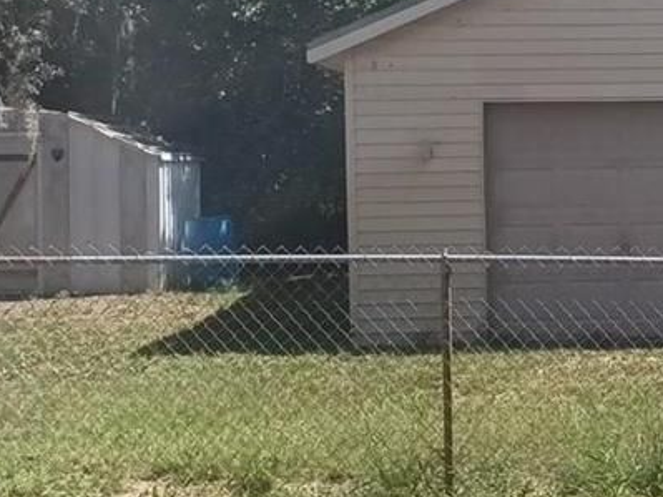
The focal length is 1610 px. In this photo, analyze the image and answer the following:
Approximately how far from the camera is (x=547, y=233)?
13.6 m

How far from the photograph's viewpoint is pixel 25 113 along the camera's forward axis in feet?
48.1

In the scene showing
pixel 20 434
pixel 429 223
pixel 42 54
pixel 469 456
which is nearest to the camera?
pixel 469 456

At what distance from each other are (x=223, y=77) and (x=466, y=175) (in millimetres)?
11091

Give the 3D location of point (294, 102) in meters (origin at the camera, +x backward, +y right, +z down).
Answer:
(-23.64, -0.53, -2.13)

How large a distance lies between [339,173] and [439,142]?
27.8 feet

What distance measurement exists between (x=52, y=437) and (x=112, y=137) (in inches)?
399

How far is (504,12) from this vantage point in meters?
13.4

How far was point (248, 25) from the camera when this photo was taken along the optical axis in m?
23.9

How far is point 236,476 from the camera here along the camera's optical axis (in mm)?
7461

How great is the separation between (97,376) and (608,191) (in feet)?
15.5

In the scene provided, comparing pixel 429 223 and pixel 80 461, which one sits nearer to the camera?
pixel 80 461

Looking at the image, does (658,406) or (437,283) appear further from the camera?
(437,283)

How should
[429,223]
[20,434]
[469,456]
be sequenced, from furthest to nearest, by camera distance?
[429,223] > [20,434] > [469,456]

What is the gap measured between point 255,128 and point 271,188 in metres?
1.15

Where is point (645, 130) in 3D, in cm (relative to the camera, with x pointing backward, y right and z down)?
(-1350, 266, -100)

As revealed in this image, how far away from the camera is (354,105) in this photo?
1349 centimetres

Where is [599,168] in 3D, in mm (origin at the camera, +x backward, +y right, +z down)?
(-13536, 2263, -674)

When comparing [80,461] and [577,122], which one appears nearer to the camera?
[80,461]

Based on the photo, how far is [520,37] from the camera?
13.4 metres

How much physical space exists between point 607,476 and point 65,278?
12429 mm

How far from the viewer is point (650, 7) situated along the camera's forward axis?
1328 cm

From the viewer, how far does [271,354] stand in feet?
41.8
